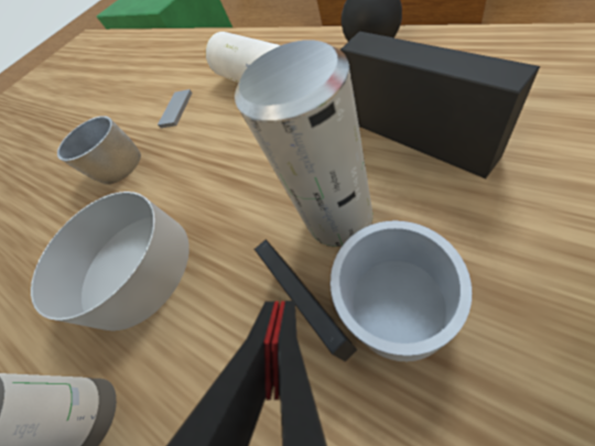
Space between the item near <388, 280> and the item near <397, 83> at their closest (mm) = 83
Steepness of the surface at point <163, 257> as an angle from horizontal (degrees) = 89
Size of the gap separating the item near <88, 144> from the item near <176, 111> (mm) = 37
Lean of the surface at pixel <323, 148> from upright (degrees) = 0
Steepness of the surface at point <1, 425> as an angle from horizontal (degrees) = 90
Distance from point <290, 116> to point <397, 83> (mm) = 129
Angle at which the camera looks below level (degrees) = 56
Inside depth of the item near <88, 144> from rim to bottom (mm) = 44
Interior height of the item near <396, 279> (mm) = 47
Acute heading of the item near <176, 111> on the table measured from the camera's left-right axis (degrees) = 83
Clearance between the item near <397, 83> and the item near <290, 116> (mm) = 63
